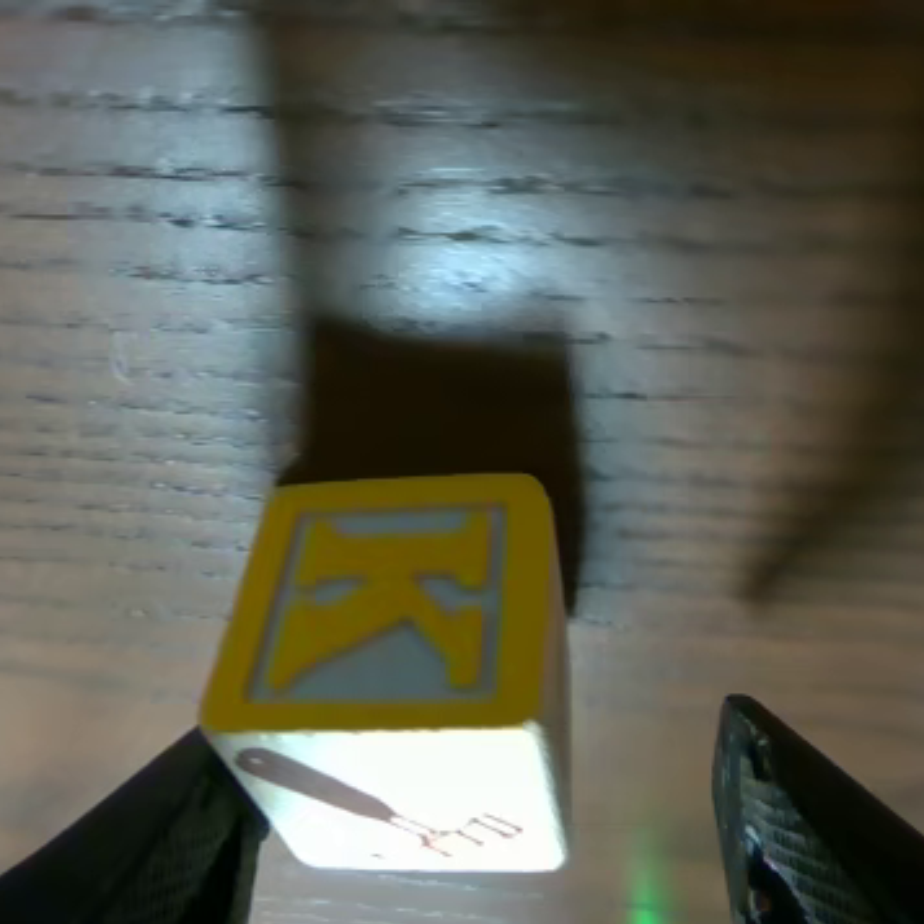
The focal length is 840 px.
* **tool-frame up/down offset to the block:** up: 0.024 m
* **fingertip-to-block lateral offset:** left: 0.007 m
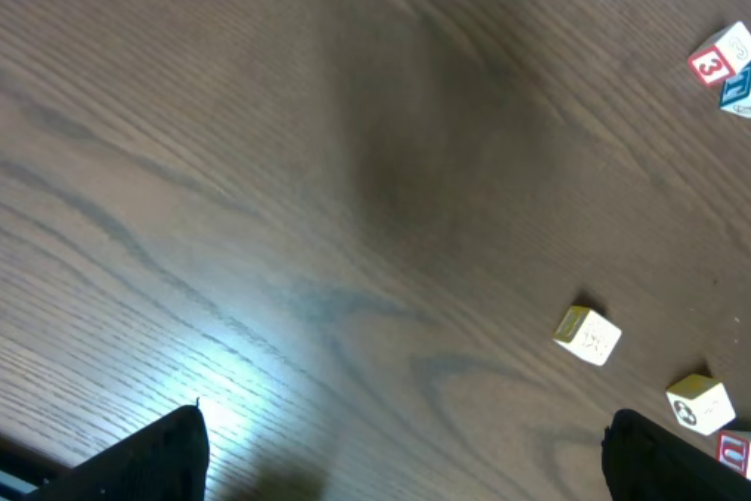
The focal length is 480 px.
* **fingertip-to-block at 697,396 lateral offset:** right: 0.219 m
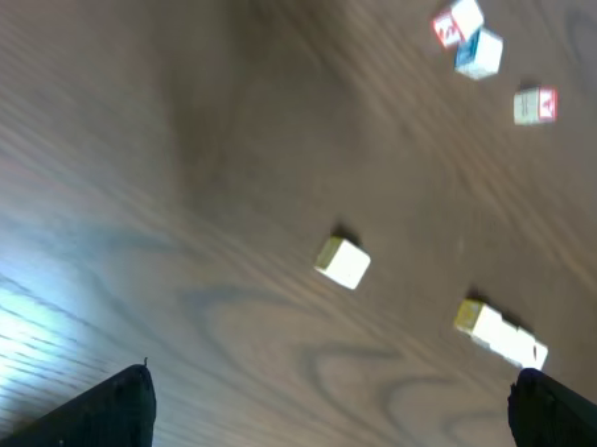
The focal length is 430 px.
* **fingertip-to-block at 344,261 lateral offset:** right: 0.009 m
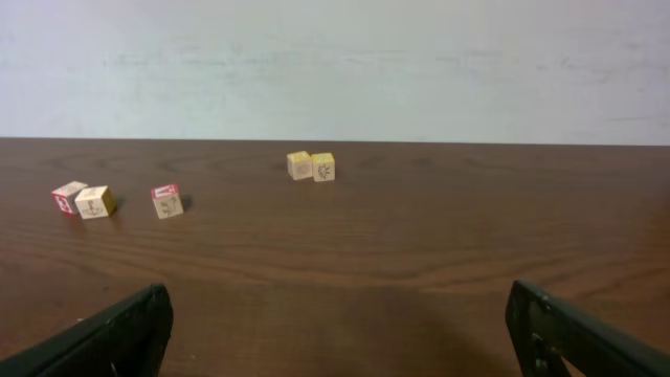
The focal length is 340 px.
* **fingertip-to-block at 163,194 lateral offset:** left: 0.206 m
